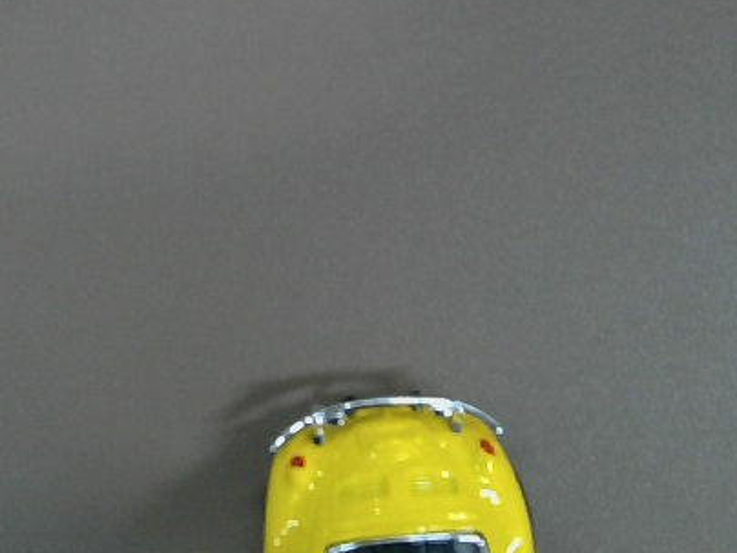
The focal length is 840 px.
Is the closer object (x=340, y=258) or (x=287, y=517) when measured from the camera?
(x=287, y=517)

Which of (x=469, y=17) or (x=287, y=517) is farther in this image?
(x=469, y=17)

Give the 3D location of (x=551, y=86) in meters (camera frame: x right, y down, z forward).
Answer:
(0.036, -0.038, 0.168)

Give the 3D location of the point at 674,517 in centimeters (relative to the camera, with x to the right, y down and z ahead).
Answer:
(6.1, 4.8, 17.2)

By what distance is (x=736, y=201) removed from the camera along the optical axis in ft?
0.56

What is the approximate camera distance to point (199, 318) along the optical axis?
0.537 ft

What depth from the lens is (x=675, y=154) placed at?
0.560ft

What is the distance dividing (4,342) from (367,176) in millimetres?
78

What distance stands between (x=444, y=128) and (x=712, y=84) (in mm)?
55

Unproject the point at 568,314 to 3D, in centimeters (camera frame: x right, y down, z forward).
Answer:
(4.0, 0.8, 16.9)

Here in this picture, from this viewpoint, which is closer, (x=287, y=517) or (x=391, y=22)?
(x=287, y=517)

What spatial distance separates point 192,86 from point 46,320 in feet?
0.18

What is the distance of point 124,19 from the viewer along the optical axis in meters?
0.16

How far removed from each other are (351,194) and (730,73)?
8.0 cm

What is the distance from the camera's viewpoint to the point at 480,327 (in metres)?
0.17

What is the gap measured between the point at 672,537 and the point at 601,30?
0.10 meters

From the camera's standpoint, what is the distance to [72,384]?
0.16 metres

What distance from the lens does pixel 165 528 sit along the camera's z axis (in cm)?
16.4

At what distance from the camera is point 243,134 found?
6.43 inches

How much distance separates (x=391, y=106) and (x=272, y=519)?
3.18 inches

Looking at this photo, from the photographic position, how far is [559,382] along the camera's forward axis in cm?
16.9
